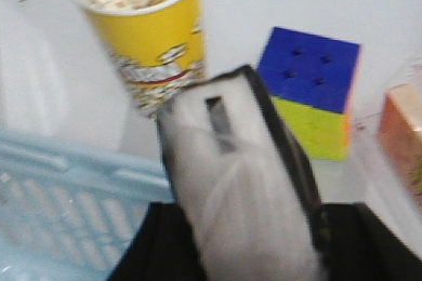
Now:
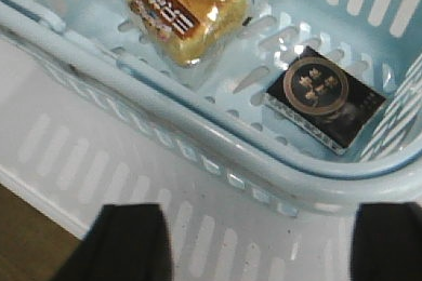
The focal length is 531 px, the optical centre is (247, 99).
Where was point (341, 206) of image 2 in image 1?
out of view
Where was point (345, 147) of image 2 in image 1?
out of view
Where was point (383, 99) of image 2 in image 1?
out of view
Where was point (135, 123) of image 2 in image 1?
out of view
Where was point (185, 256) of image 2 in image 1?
out of view
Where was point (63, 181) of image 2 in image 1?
out of view
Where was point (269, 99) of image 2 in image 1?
out of view
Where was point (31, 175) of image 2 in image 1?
out of view
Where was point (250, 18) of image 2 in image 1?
out of view
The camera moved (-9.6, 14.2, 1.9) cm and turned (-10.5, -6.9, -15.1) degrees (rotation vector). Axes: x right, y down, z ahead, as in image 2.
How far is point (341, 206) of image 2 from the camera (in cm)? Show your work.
In image 1: out of view, so can't triangulate
Estimated depth ≈ 20.7 cm
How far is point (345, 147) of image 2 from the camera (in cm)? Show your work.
In image 1: out of view, so can't triangulate
Estimated depth ≈ 37.6 cm
